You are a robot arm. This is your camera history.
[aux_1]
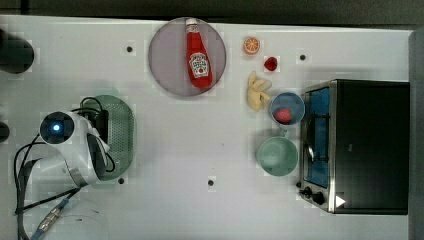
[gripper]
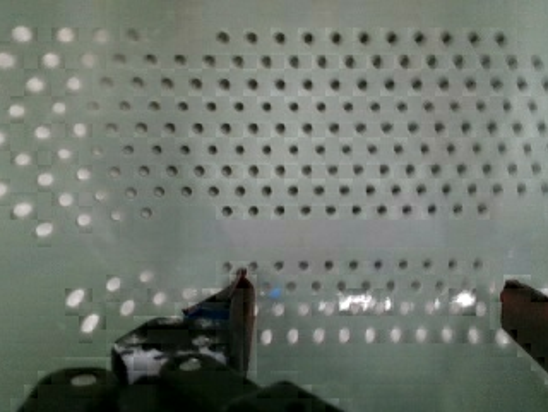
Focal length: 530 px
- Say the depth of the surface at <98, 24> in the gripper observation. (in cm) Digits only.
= 19.3
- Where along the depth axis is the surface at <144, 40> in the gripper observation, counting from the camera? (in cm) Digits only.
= 19.4
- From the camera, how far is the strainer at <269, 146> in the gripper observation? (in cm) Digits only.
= 19.7
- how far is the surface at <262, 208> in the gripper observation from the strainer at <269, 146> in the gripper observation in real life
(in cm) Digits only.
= 2.3
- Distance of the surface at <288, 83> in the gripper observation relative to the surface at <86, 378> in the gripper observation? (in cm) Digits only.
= 13.1
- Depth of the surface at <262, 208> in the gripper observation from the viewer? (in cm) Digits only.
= 19.5
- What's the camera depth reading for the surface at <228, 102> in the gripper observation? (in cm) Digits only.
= 19.4
